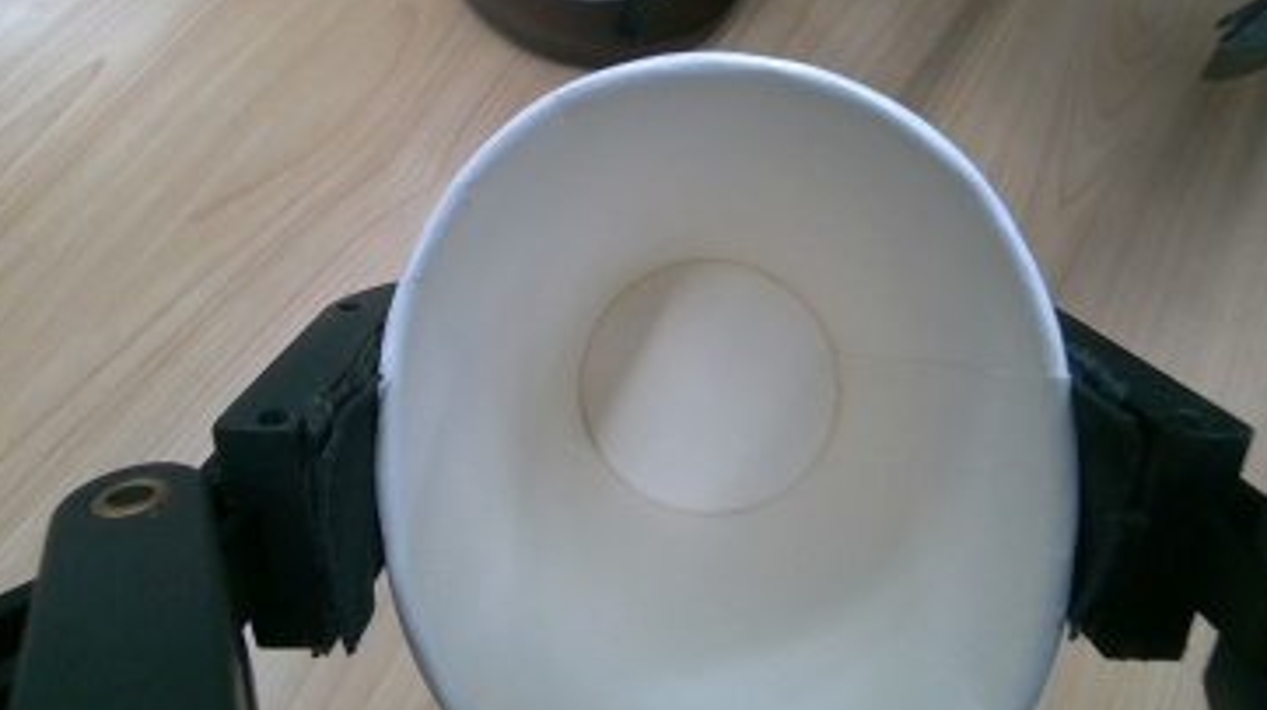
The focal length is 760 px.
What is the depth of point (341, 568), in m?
0.073
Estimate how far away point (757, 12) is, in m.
0.272
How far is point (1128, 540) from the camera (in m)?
0.072
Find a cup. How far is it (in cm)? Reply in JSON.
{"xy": [722, 410], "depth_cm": 14.3}
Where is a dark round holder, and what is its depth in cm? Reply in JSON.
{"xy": [582, 22], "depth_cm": 24.6}
